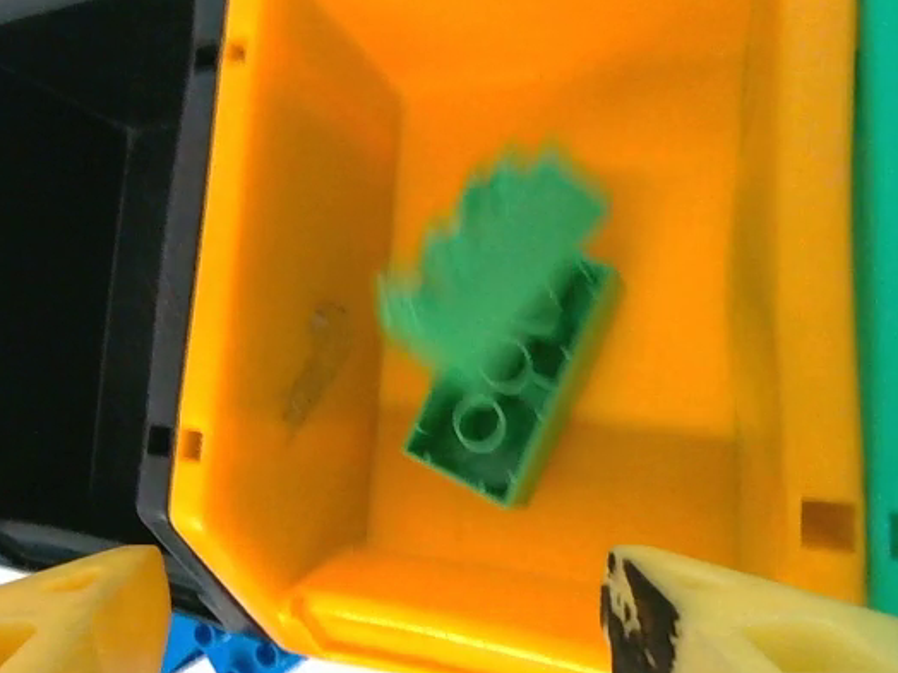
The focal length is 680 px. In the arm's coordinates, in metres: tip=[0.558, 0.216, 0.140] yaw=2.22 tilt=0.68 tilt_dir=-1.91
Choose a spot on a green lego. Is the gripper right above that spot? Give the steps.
Green lego: pixel (485, 432)
Spot straight below the gripper: (516, 496)
Error right in the picture ≈ -0.007 m
Error up in the picture ≈ 0.015 m
Picture right, in the arm's axes = (cos(yaw), sin(yaw)) = (cos(2.22), sin(2.22)) = (-0.605, 0.797)
Picture up, in the arm's axes = (-sin(yaw), cos(yaw)) = (-0.797, -0.605)
Move = error right * picture right + error up * picture up = -0.007 * (-0.605, 0.797) + 0.015 * (-0.797, -0.605) = (-0.008, -0.015) m
Target = tip + move = (0.558, 0.216) + (-0.008, -0.015) = (0.550, 0.201) m
Distance to move = sqrt((-0.008)^2 + (-0.015)^2) = 0.017 m
Lined up (within 0.02 m)? 0.017 < 0.02, so yes
